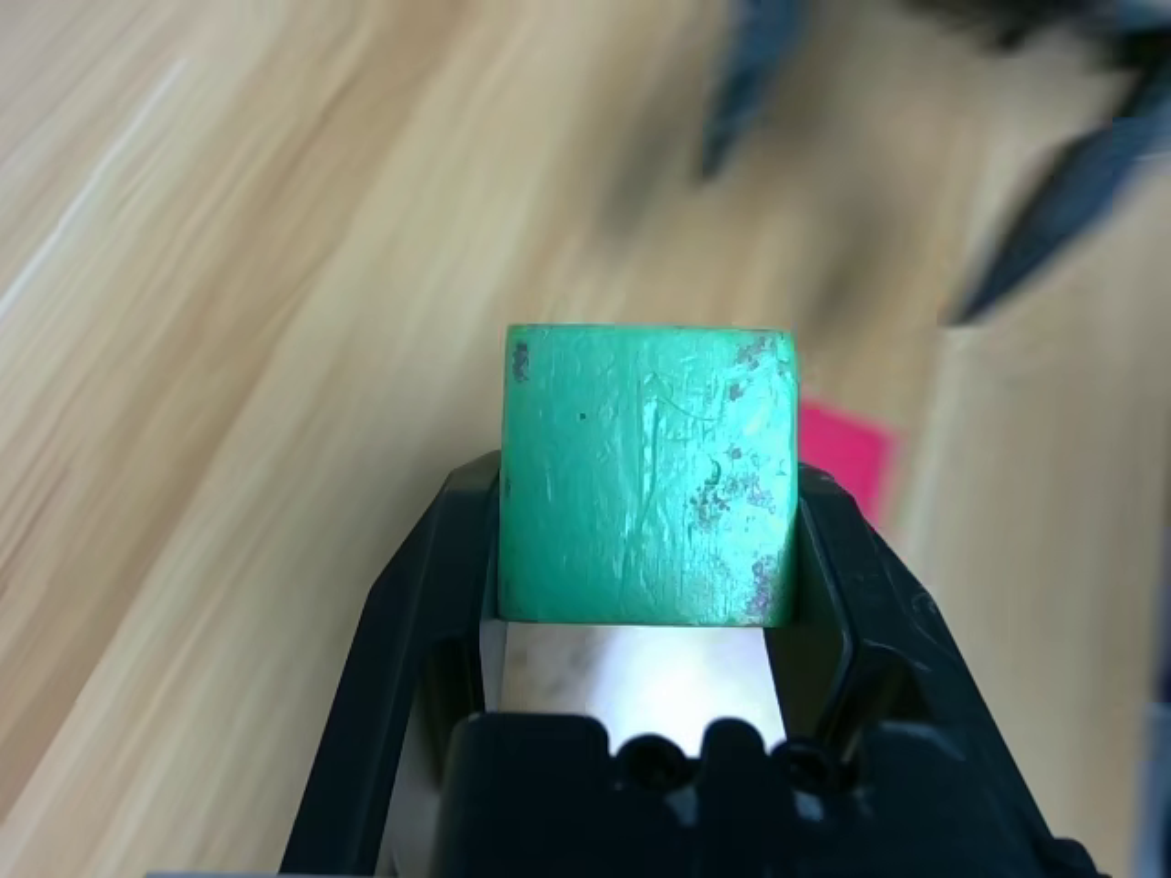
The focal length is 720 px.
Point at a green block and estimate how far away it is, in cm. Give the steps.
Pixel: (648, 461)
Edges: (645, 625), (653, 328)
Size in pixels = √((653 - 645)² + (625 - 328)²) = 297 px
True size ≈ 3.8 cm
Distance from the camera = focal length · true size / size in pixels = 720 · 3.8 / 297 = 9.2 cm
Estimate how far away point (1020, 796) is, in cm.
6.3
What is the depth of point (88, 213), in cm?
24.3
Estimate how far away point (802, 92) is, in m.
0.28
